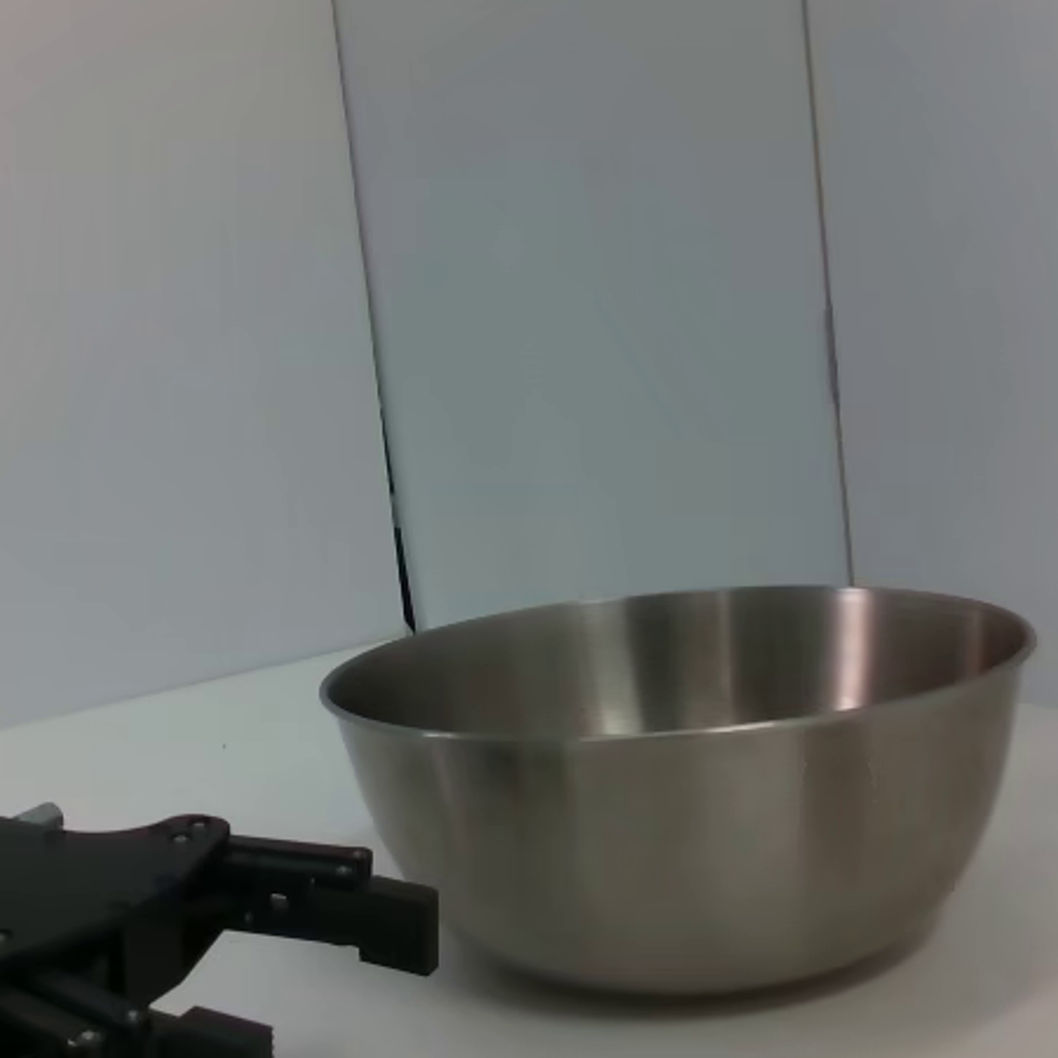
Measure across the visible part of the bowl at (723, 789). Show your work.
Actual span: about 18.4 cm
Edges: (372, 813), (999, 774)
Apparent span = sqrt((999 - 372)^2 + (813 - 774)^2) = 628 px
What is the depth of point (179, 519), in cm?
94.1
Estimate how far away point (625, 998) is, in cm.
41.9
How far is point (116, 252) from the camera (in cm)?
91.4
